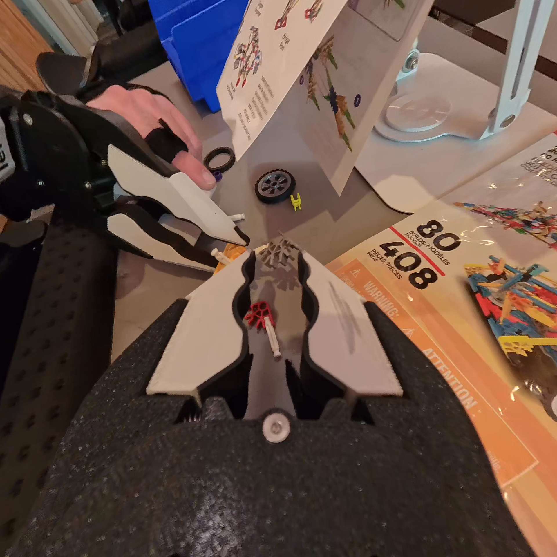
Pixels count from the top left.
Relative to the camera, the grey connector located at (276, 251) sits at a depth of 14.5 cm.
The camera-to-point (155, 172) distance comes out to 14.8 cm.
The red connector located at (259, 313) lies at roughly 20.4 cm from the camera.
